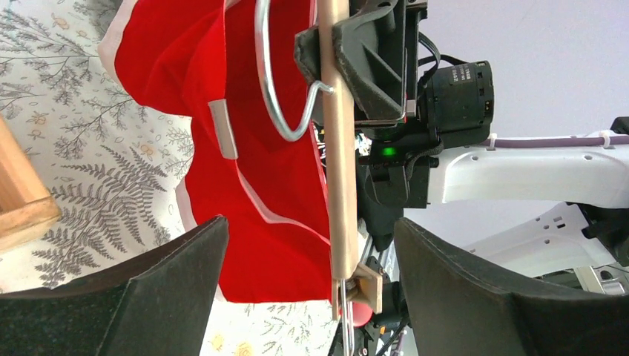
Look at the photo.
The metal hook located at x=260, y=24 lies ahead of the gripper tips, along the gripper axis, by 7.4 centimeters.
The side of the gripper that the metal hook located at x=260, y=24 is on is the left.
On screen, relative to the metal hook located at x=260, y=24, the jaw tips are lower.
